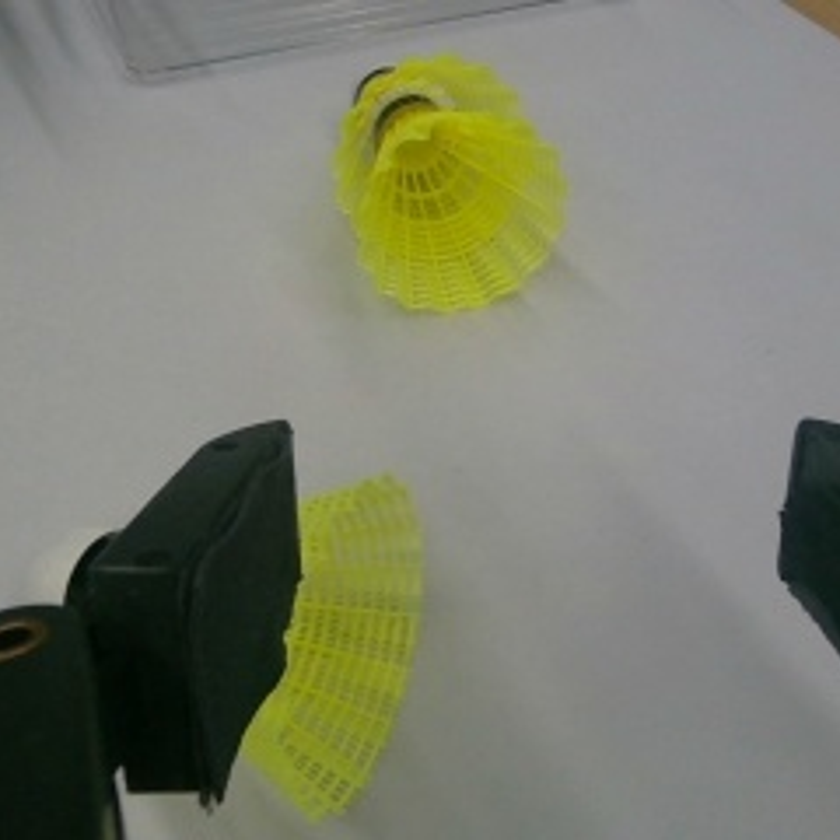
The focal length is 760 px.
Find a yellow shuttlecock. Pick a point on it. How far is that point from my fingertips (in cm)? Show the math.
Where the fingertips would meet: pixel (534, 464), depth ≈ 11.2 cm
Yellow shuttlecock: pixel (453, 187), depth ≈ 25.2 cm
Forward = object depth − fingertip depth = 25.2 − 11.2 = 14.0 cm
Right of the fingertips ≈ -1.6 cm
Down from the fingertips ≈ -8.3 cm
Distance = √(forward² + right² + down²) = √(14.0² + (-1.6)² + (-8.3)²) = 16.4 cm
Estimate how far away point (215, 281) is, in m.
0.243
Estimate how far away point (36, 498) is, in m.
0.195
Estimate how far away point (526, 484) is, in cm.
21.2
